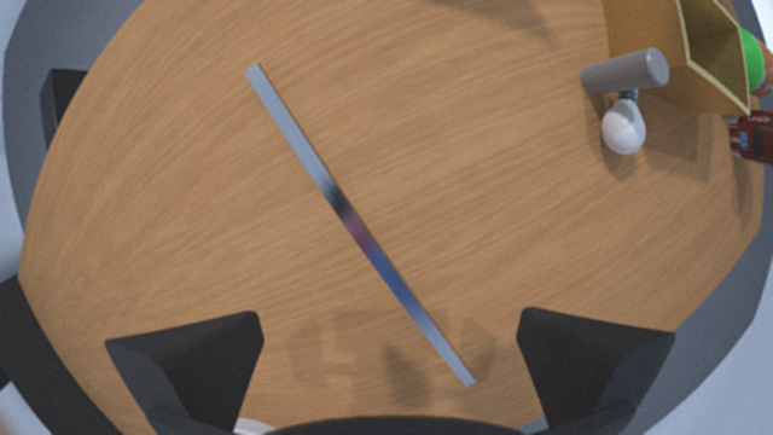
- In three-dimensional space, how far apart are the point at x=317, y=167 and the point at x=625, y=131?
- approximately 18.3 cm
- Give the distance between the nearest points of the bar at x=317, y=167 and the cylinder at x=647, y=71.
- approximately 16.6 cm
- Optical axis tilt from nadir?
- approximately 16 degrees
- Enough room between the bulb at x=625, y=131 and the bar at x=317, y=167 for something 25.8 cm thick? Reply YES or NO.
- NO
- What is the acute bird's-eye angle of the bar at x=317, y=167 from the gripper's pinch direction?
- approximately 58 degrees
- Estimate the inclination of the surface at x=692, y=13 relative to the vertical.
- approximately 0 degrees
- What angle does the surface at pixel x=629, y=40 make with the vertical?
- approximately 0 degrees
